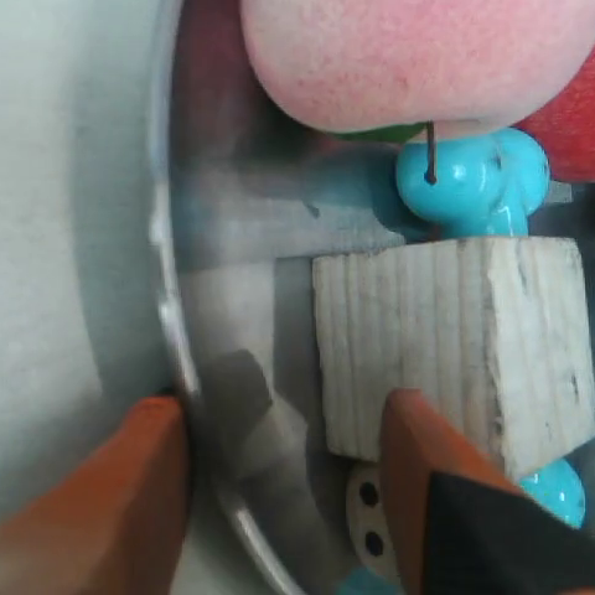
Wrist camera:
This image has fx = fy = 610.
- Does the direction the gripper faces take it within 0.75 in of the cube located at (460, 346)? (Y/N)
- N.
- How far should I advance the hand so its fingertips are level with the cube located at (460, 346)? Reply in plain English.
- Looking down the gripper's axis, the fingertips are behind the cube located at (460, 346) by 9 mm.
